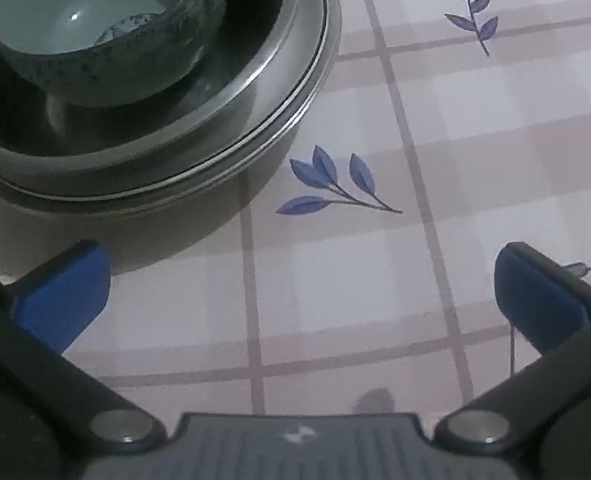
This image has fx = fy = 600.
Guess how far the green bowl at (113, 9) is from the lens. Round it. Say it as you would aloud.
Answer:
twenty-nine centimetres
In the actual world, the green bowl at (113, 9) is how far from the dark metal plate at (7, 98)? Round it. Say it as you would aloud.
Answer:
eight centimetres
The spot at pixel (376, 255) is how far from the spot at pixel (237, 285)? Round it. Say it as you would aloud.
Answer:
six centimetres
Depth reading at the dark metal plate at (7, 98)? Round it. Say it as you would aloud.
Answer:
twenty-six centimetres
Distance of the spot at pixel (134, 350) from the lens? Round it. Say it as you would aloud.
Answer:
twenty-three centimetres
